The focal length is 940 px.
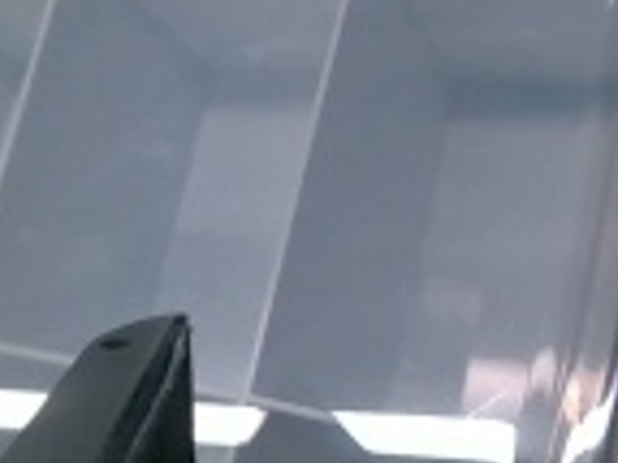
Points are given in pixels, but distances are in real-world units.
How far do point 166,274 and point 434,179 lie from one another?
66 millimetres

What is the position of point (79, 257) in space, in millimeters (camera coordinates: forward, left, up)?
(221, 53, -6)

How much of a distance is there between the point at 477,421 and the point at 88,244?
100 millimetres

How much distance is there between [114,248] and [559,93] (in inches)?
4.15

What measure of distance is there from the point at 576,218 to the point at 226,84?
89 mm

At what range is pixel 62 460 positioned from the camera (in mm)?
73

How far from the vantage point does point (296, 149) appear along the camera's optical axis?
214 mm

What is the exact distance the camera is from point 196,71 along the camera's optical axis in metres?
0.23

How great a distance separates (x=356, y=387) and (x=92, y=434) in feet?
0.39

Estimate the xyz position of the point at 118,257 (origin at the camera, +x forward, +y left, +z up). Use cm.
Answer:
(22.1, 4.4, -0.6)

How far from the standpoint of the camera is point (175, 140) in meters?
0.23

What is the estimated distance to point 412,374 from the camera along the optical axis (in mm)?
188

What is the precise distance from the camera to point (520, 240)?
0.19 meters

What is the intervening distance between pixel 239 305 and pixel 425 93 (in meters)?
0.06

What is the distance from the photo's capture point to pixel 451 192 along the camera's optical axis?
0.645ft

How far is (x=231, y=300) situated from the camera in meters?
0.21

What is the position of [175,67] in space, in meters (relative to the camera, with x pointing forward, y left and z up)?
(0.228, 0.031, 0.038)

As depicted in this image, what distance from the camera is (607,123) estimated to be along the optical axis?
0.19 m
